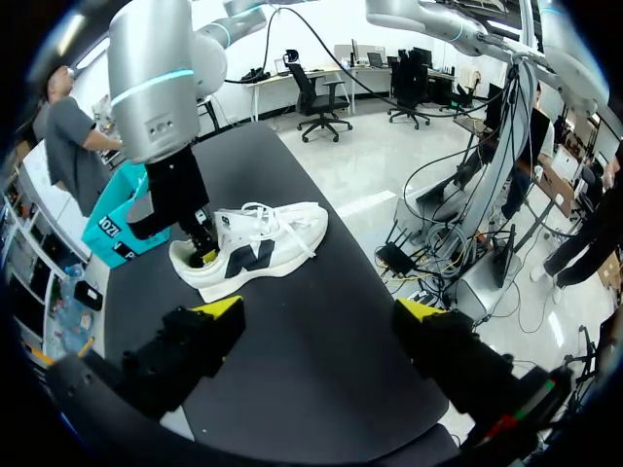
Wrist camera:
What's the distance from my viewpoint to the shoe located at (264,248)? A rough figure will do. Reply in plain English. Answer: 12 inches from the camera.
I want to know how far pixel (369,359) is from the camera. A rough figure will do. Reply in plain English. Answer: Approximately 10 inches.
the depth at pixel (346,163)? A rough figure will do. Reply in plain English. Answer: Maybe 73 inches.
